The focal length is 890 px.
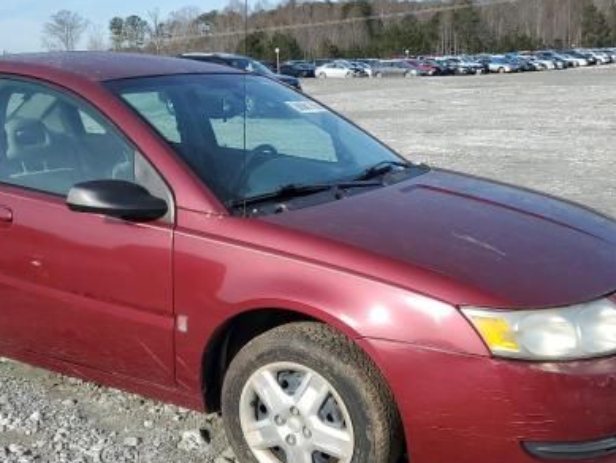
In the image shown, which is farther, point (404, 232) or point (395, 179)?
point (395, 179)

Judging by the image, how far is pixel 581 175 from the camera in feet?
37.0

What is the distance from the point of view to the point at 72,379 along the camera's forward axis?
439 cm

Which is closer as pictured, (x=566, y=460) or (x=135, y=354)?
(x=566, y=460)

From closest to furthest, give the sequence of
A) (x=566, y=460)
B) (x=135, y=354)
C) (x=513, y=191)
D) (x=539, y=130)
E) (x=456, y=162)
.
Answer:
(x=566, y=460) < (x=135, y=354) < (x=513, y=191) < (x=456, y=162) < (x=539, y=130)

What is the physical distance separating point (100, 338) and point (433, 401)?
1.44 m

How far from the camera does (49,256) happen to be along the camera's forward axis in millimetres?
3637

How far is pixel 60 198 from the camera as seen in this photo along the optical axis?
3653 millimetres

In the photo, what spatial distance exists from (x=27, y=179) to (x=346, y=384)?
5.73 feet

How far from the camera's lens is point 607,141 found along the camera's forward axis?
599 inches

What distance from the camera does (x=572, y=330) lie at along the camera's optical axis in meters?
2.93

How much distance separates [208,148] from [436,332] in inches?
51.9

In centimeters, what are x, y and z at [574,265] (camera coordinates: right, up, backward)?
(94, -12, -322)

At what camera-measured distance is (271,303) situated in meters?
3.13

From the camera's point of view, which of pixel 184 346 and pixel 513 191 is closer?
pixel 184 346

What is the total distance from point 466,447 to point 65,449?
5.60ft

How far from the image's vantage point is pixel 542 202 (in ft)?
13.1

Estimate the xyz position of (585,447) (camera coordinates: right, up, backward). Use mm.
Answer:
(902, -707, -2936)

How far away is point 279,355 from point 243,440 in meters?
0.41

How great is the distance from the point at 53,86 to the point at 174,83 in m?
0.56

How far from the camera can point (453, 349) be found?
2.87 meters

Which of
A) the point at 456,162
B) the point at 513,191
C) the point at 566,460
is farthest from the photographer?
the point at 456,162

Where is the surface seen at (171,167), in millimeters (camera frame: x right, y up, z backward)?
(-532, 250, -3439)
